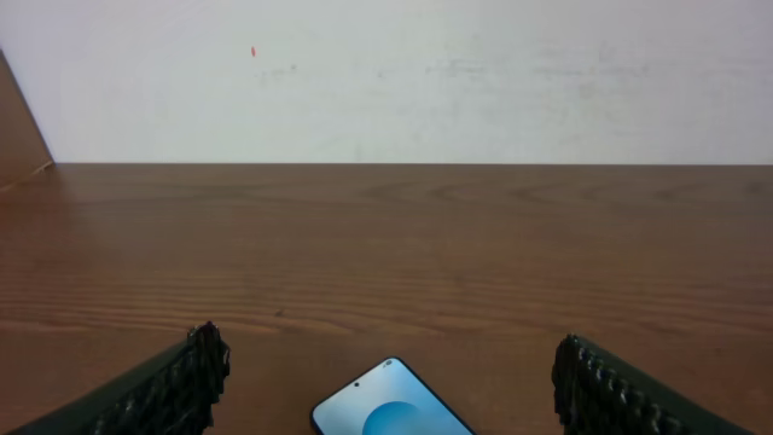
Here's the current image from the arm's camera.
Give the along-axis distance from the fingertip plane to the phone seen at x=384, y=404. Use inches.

4.2

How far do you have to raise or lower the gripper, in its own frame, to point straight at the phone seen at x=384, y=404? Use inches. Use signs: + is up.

-6.0

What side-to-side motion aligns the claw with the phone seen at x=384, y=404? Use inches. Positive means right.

-0.1

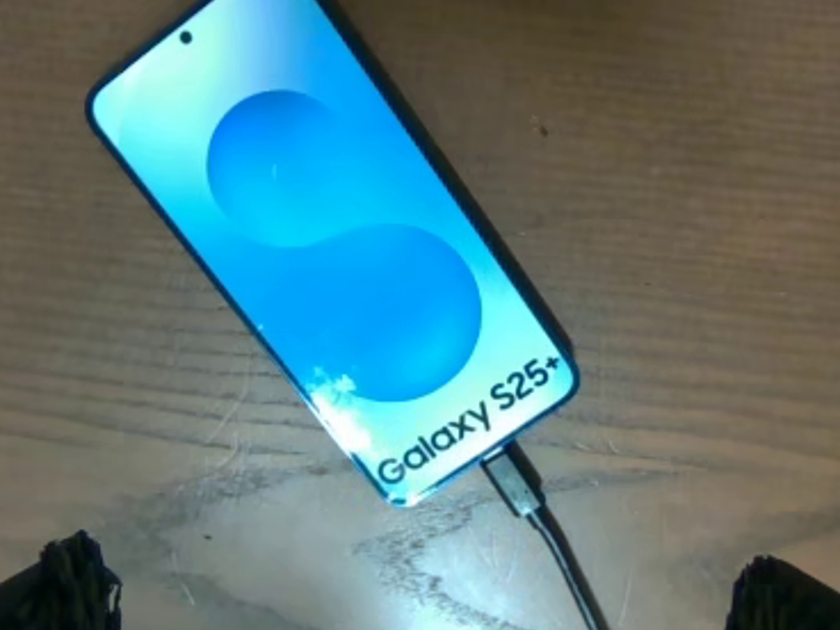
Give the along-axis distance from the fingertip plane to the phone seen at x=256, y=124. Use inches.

5.8

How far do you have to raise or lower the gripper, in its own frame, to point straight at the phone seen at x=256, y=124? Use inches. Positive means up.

1.3

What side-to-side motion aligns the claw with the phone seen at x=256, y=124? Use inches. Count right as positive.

-1.8

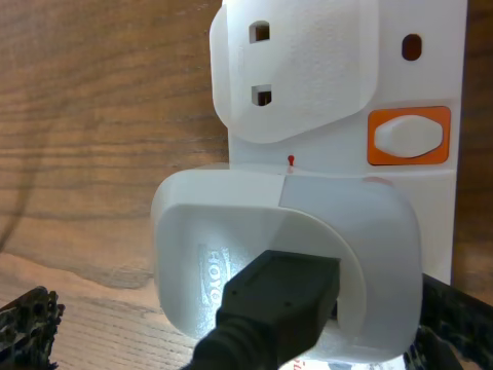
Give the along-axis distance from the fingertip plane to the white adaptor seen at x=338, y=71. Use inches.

0.9

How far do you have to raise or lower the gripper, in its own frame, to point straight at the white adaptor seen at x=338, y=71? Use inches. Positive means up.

2.4

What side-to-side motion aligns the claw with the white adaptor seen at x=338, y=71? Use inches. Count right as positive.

1.4

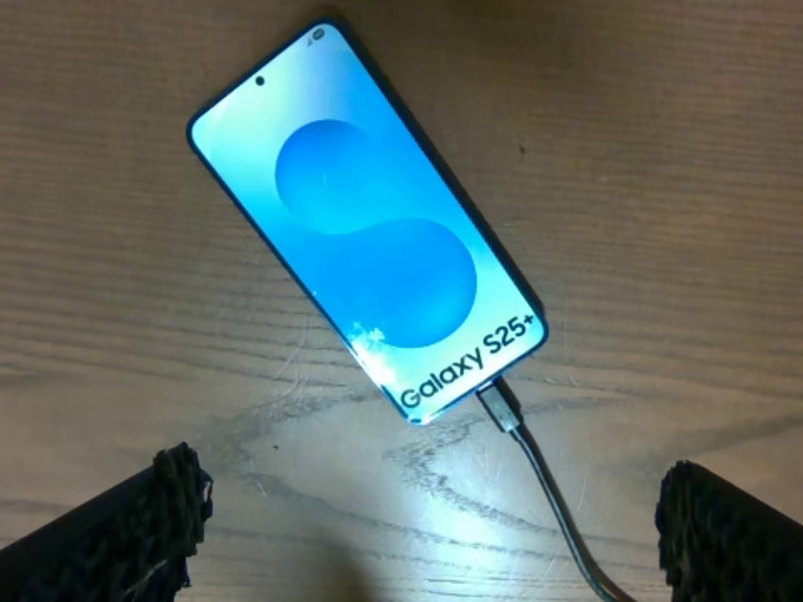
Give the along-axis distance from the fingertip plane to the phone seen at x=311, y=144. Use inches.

5.8

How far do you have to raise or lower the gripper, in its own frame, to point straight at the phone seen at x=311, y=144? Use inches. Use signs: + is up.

1.3

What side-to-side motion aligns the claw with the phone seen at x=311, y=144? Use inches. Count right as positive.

-1.8

